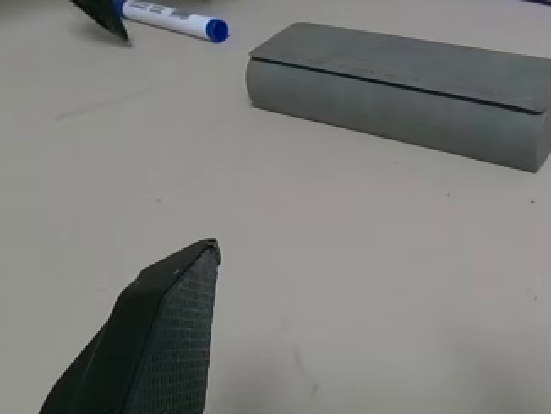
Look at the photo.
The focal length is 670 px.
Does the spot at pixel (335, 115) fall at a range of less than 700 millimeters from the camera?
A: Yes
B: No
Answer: A
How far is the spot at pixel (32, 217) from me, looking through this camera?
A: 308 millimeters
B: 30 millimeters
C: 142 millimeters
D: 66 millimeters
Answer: A
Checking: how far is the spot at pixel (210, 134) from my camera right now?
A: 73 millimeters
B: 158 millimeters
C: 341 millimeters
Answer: C
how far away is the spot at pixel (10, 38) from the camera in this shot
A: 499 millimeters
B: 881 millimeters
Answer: A
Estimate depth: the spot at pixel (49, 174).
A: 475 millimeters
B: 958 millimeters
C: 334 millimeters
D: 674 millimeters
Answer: C
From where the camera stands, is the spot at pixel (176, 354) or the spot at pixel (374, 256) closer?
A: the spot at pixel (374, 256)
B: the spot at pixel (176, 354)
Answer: B
